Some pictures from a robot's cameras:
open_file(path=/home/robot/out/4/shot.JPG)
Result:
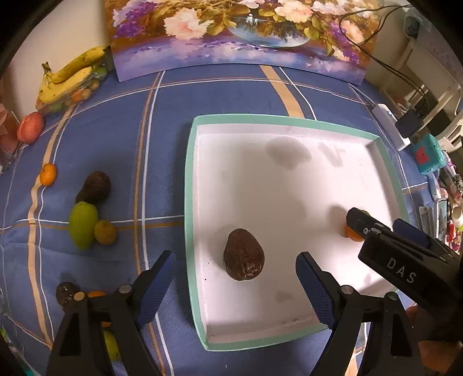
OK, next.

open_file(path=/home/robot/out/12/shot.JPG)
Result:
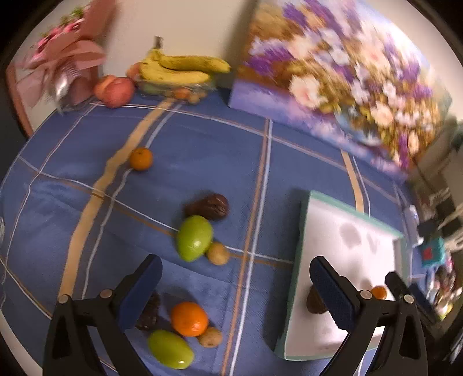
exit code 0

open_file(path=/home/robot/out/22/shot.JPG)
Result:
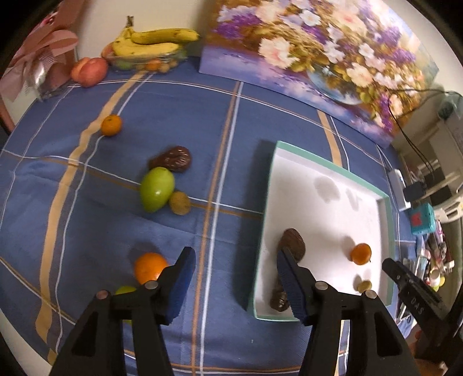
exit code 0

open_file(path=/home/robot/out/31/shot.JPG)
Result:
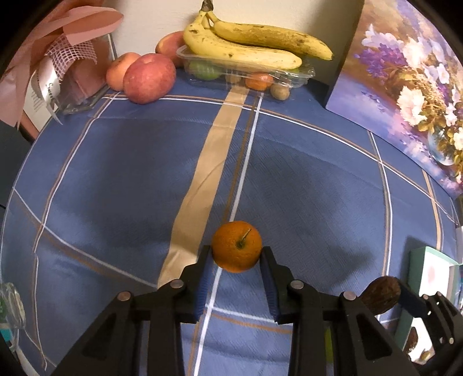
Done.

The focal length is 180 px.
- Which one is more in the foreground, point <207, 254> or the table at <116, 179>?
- Point <207, 254>.
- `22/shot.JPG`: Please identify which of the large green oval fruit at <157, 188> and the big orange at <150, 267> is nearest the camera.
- The big orange.
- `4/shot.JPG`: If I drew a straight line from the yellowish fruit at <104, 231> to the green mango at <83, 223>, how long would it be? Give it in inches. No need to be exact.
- Around 1 inch.
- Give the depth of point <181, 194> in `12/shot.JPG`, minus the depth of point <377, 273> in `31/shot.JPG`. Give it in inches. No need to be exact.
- 3 inches.
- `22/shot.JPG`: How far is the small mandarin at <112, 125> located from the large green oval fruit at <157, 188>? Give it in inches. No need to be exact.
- Around 5 inches.
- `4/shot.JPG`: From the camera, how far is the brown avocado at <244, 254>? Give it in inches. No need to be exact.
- Around 5 inches.
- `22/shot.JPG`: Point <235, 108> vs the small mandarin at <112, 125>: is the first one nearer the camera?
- No.
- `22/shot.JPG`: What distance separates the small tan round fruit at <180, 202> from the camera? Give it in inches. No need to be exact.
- Around 7 inches.
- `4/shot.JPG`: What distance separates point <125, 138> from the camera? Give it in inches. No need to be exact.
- Around 8 inches.
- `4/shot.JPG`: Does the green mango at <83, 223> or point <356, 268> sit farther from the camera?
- Point <356, 268>.
